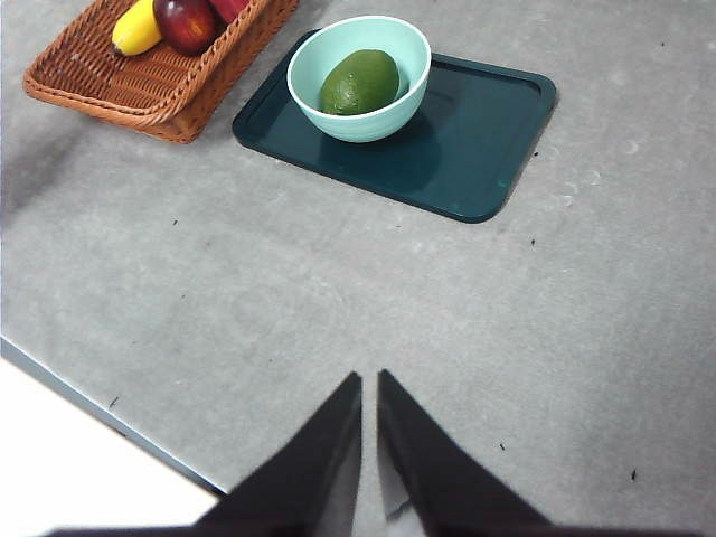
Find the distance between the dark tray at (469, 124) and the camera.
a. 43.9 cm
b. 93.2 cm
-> a
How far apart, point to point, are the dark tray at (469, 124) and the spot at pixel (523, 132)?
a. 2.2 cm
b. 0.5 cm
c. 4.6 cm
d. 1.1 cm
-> c
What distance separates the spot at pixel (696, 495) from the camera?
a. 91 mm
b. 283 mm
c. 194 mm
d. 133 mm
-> b
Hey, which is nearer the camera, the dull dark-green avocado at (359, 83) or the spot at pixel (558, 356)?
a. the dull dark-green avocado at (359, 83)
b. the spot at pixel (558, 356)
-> b
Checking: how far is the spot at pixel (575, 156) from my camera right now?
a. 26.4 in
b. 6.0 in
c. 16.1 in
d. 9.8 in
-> c
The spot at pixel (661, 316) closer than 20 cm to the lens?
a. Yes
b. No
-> b
